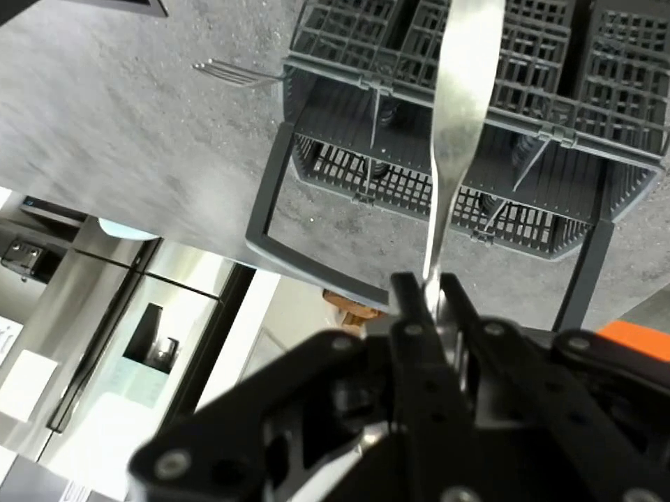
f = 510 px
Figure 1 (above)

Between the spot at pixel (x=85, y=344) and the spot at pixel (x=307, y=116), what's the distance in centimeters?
270.8 centimetres
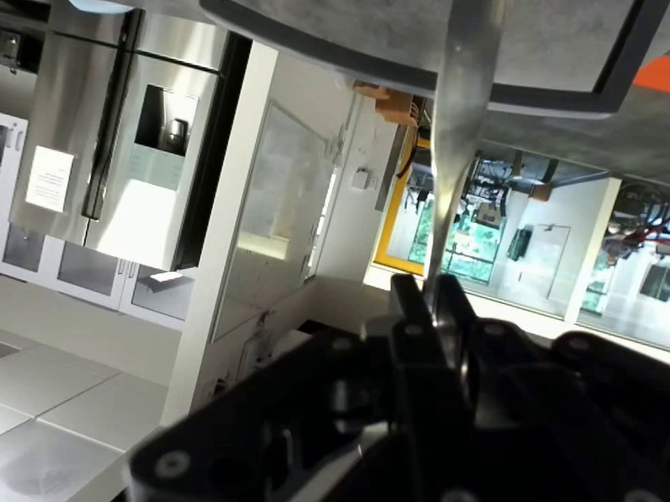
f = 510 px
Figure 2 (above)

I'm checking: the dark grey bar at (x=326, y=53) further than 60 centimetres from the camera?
No
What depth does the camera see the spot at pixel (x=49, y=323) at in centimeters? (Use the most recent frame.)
353.5 centimetres
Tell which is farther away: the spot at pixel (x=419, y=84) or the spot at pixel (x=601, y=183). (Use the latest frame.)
The spot at pixel (x=601, y=183)
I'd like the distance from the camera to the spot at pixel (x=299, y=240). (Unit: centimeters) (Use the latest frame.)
413.9 centimetres
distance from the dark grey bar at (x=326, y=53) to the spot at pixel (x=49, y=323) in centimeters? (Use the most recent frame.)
387.8 centimetres
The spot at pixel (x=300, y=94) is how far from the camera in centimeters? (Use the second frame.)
307.8 centimetres
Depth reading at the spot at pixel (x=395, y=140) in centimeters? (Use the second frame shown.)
521.2 centimetres
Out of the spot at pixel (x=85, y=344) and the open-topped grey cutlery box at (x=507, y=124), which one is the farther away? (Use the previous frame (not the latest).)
The spot at pixel (x=85, y=344)
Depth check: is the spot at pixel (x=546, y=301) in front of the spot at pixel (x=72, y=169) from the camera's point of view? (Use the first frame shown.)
Yes
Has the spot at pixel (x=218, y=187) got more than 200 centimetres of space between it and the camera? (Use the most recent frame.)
Yes
